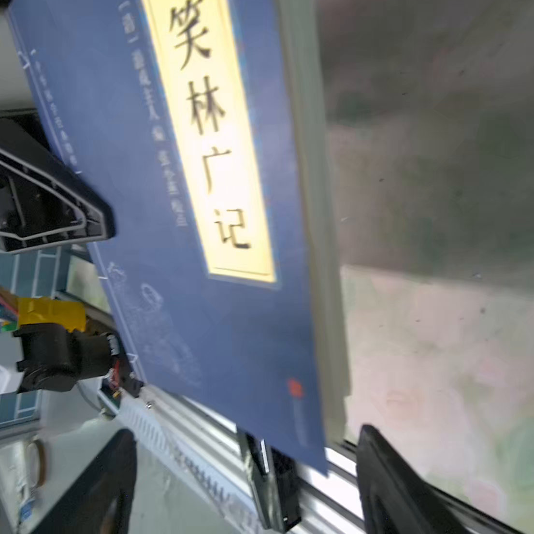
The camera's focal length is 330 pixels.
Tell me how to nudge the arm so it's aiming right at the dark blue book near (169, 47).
left by 1.8 cm, up by 9.6 cm
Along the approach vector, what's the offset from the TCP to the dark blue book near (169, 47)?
4.7 cm
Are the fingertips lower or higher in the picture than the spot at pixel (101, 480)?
higher
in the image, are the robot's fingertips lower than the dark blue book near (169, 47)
yes
